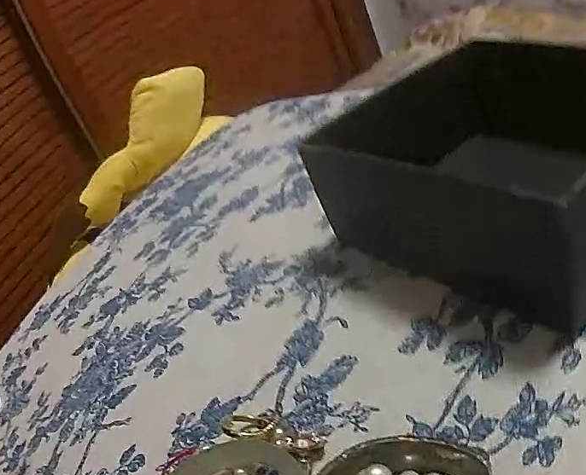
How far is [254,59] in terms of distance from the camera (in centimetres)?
114.5

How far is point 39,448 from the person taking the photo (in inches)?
9.63

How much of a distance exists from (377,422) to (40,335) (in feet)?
0.915

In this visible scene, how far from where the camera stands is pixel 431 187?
16.6 centimetres

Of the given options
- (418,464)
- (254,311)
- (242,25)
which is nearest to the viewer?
(418,464)

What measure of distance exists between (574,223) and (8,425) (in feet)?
1.045

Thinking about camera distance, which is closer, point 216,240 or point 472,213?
point 472,213

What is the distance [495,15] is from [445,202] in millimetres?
1315

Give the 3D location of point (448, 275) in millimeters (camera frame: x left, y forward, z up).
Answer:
(-59, 193, -14)

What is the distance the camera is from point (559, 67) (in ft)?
0.751

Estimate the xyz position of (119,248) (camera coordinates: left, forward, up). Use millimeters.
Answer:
(133, 388, -3)

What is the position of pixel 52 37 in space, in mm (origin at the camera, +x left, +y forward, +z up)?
(427, 793, 355)

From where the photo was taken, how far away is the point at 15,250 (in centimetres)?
82.0

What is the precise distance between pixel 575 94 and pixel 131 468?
0.267m

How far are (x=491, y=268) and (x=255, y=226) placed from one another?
169 millimetres

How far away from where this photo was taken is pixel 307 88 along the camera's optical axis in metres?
1.283

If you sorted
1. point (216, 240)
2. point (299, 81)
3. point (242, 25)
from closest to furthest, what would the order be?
point (216, 240) < point (242, 25) < point (299, 81)

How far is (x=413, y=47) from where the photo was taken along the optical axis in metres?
1.274

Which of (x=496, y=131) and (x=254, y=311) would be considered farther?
(x=496, y=131)

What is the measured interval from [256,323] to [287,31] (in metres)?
1.115

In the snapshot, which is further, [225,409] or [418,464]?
[225,409]

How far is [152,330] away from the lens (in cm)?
27.4

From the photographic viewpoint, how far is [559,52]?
0.225 m
